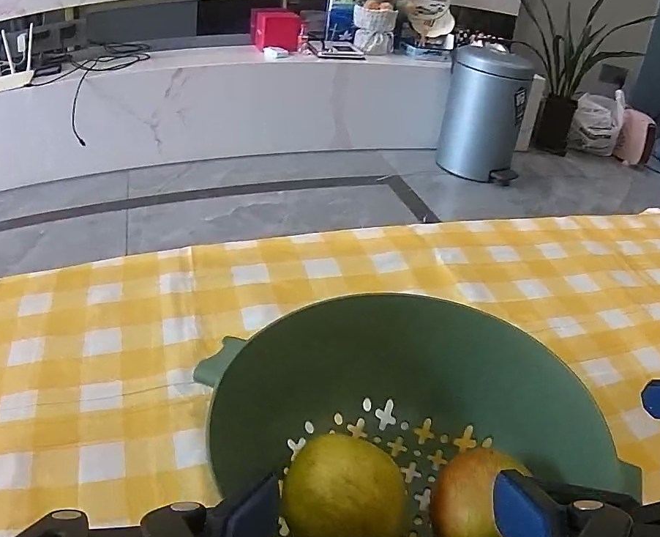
In camera coordinates, the point at (17, 476) has a depth of 28.1 centimeters.
From the viewpoint of this photo, the point at (656, 24) is 204.3 centimeters away.
Measured from the camera, the point at (566, 296) is 48.2 centimeters away.
The point at (172, 320) is at a depth of 41.0 centimeters.
The estimated depth of the point at (129, 70) from the camera is 143.2 centimeters.
The point at (583, 508) lies at roughly 9.4 centimeters from the camera.
From where the picture was taken, the point at (4, 163) is about 140.9 centimeters away.
The segment joining the point at (17, 476) and the point at (656, 24) has a length of 275.9 centimeters.
